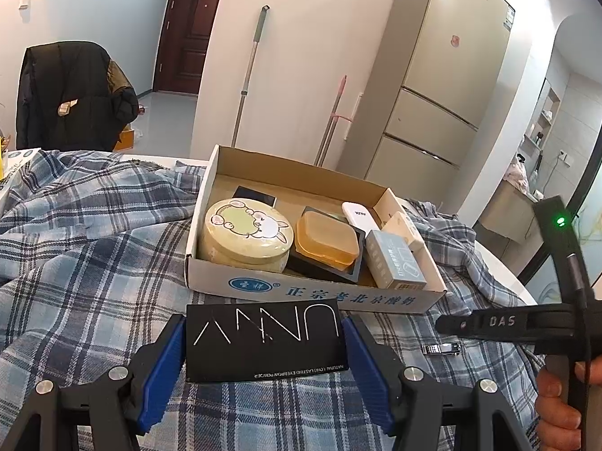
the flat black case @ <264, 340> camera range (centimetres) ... 10.9
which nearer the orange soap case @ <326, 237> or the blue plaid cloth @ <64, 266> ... blue plaid cloth
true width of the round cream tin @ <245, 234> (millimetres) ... 67
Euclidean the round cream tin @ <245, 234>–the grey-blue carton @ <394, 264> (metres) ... 0.140
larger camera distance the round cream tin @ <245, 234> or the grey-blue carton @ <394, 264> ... grey-blue carton
